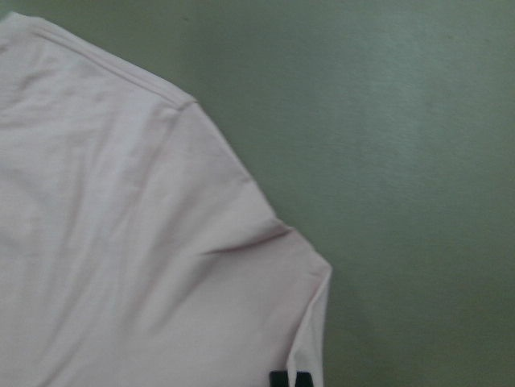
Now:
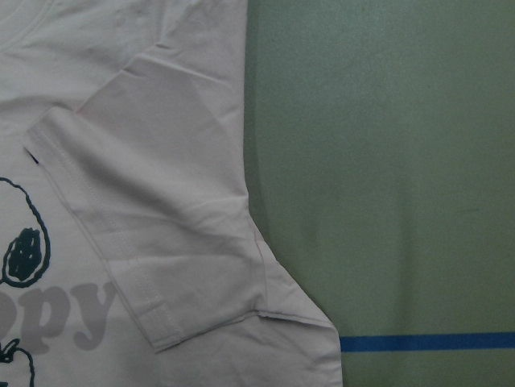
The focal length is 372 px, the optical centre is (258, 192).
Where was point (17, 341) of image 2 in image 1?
out of view
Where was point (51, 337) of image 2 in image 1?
out of view
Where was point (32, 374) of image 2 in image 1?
out of view
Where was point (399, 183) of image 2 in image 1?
out of view
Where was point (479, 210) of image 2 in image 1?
out of view
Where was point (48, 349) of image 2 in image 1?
out of view
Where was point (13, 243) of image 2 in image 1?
out of view
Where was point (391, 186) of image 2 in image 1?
out of view
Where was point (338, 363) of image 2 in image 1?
out of view
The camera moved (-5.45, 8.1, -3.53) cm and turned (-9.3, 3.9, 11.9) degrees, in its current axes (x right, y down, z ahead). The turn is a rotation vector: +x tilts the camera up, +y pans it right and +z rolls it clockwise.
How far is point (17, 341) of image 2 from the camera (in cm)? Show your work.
In image 1: out of view, so can't triangulate
Estimated depth: about 25.2 cm
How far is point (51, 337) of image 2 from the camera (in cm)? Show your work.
In image 1: out of view, so can't triangulate
Estimated depth: about 25.1 cm
